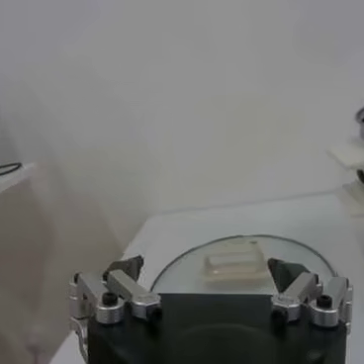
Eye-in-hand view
depth reading for the cover located at (239, 262) (centimeters): 49
nearer to lens (point (93, 102) / point (120, 242)): point (93, 102)
depth at point (230, 267) (centimeters): 48
viewer distance to point (11, 111) (centimeters): 82
Euclidean distance point (328, 219) to the cover located at (239, 262) (centimeters): 23
point (220, 113) depth value (centimeters): 70
point (221, 256) depth (from camera) (centimeters): 50
depth to point (328, 219) (centimeters): 61
